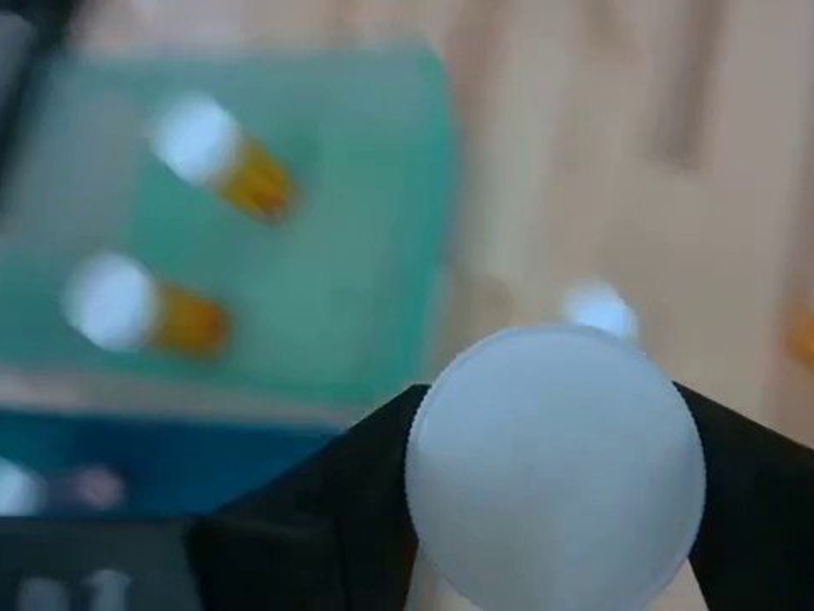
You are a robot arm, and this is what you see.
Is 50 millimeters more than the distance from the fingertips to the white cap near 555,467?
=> yes
